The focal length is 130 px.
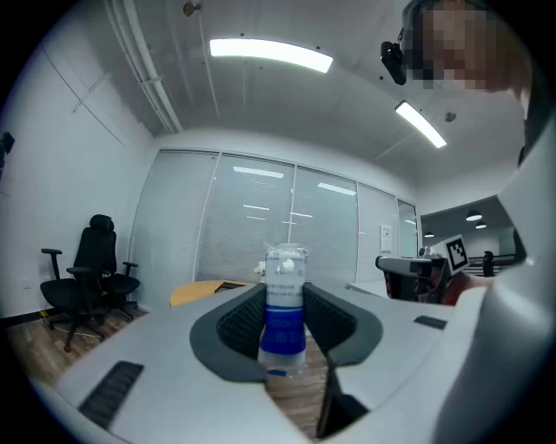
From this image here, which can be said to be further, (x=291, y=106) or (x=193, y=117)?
(x=291, y=106)

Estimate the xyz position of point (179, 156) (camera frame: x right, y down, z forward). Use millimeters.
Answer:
(-1487, -969, 1552)

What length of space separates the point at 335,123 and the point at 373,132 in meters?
0.869

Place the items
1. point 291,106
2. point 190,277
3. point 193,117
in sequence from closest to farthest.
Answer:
point 190,277
point 193,117
point 291,106

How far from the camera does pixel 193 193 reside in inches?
59.78

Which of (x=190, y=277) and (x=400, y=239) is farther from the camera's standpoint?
(x=400, y=239)

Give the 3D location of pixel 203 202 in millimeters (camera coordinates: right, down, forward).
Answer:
(-965, -243, 1528)

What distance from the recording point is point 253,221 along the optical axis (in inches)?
63.48

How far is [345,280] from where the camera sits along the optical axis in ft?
5.550

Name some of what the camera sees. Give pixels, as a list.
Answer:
- small clear bottle (284, 303)

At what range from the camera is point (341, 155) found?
2.069 meters

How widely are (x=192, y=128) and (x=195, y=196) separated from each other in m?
1.241

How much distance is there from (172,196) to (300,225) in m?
1.761

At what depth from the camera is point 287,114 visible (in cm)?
201.0

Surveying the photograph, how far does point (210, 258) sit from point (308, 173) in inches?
70.30

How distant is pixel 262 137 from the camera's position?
5.997 feet

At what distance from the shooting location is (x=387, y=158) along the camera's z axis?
237.2cm

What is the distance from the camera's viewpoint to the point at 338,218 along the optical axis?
6.000 feet
